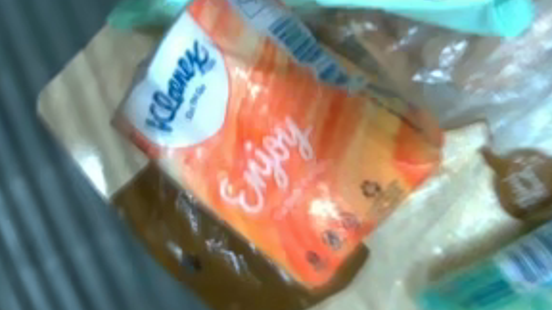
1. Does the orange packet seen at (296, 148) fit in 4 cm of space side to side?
no
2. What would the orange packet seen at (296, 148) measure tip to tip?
7.2 cm
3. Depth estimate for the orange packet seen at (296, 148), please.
15.8 cm
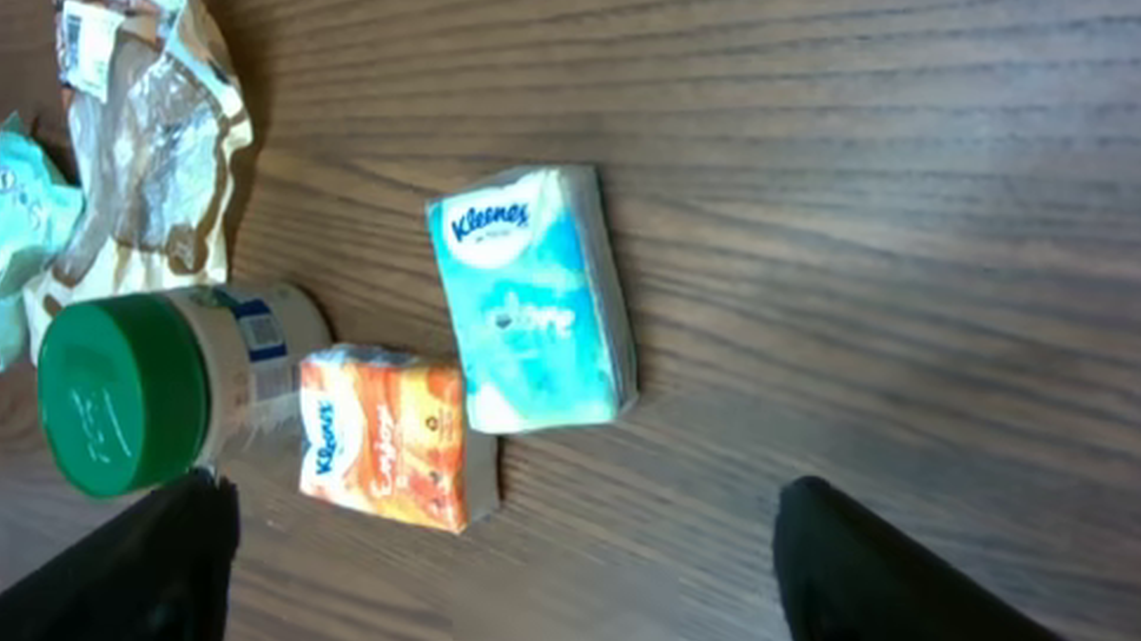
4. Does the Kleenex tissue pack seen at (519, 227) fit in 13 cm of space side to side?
yes
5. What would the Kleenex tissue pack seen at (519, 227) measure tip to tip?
7.4 cm
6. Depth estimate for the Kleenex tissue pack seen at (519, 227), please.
22.1 cm
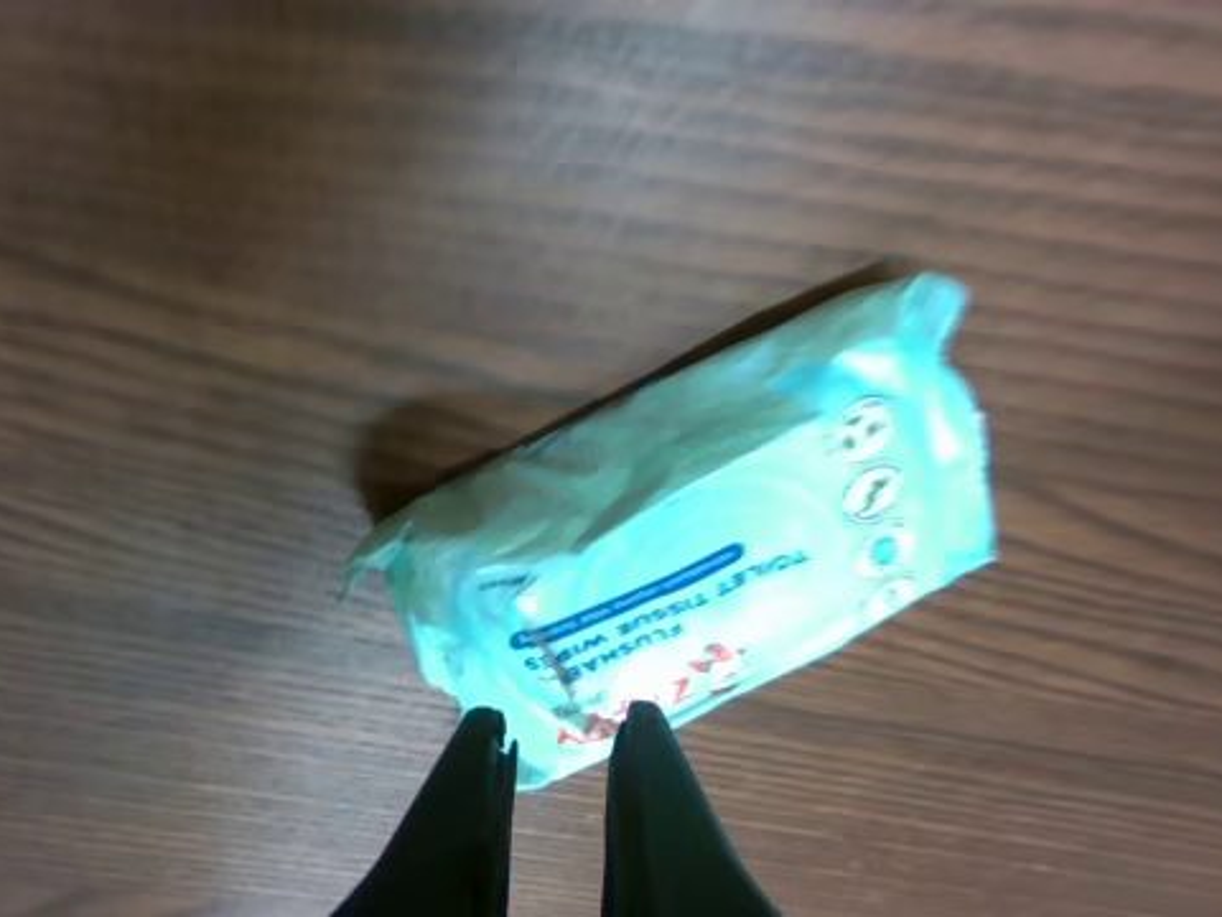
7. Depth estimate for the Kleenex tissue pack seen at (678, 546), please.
15.6 cm
